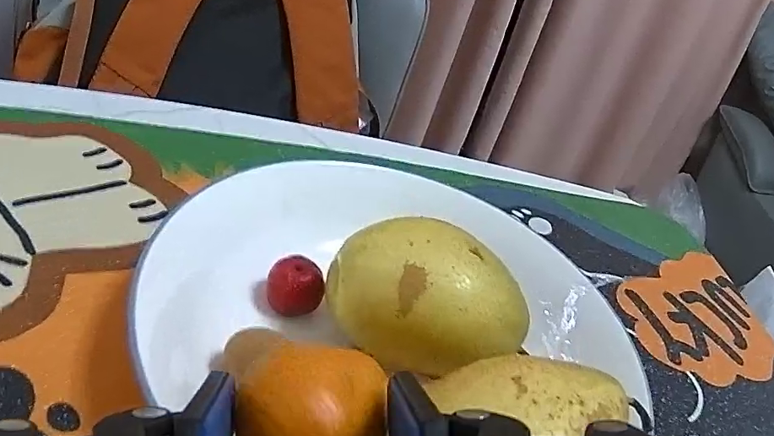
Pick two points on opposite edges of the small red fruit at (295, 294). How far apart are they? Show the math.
True size ≈ 2.5 cm
Edges: (295, 255), (295, 316)
Apparent size = 316 - 255 = 61 px
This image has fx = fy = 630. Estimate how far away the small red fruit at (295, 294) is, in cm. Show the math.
Depth = focal length × true size / apparent size = 630 × 2.5 / 61 = 25.8 cm
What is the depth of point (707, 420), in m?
0.278
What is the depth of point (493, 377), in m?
0.169
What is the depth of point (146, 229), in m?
0.292
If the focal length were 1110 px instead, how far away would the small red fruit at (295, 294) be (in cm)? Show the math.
Depth = focal length × true size / apparent size = 1110 × 2.5 / 61 = 45.5 cm
